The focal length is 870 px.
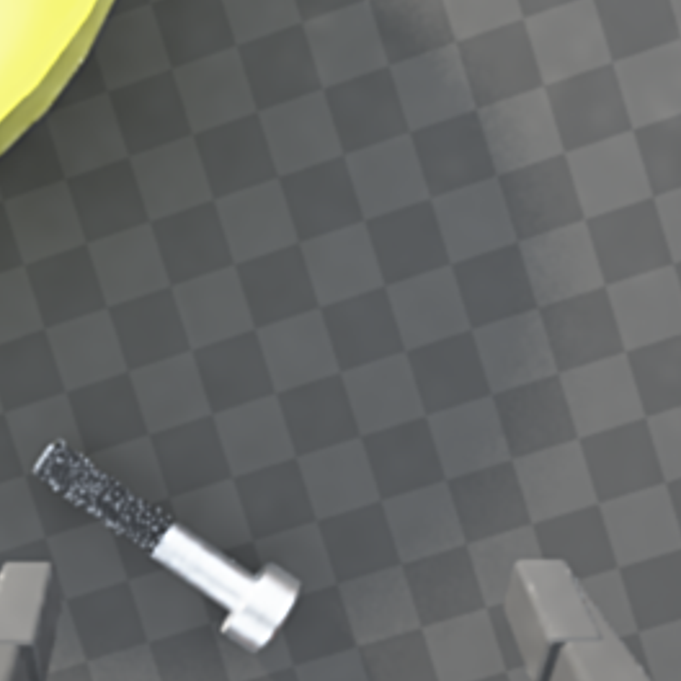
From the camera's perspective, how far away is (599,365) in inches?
9.76

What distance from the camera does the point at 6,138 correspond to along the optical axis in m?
0.18

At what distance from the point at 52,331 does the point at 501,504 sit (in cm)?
13.3

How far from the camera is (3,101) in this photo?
169 millimetres

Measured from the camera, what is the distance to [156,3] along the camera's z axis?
0.25 m

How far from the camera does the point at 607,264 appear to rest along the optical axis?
0.822ft

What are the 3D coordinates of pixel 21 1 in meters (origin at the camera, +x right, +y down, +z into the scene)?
(-0.085, -0.089, 0.236)

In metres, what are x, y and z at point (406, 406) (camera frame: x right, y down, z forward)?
(0.017, 0.019, 0.242)

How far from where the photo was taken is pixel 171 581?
232 millimetres

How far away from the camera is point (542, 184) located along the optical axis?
9.88 inches

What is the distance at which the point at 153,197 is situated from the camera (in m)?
0.24
